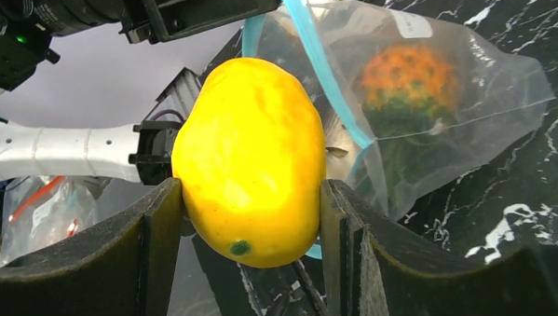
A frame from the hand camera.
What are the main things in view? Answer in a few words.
Yellow object, clear plastic bags, robot arms, dark marbled surface
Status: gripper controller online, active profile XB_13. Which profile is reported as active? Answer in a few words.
XB_13
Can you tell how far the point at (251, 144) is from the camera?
Its depth is about 0.139 m.
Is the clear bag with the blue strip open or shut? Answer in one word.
Open
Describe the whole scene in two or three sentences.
A shiny, rounded yellow object with a small green spot is between the dark fingers of a gripper. Behind it, a clear plastic bag with a blue strip lies on a black surface with white veins, and something orange and green shows through it. Parts of robot arms, one white and one black, come in from the left and top, and another clear bag is at the lower left.
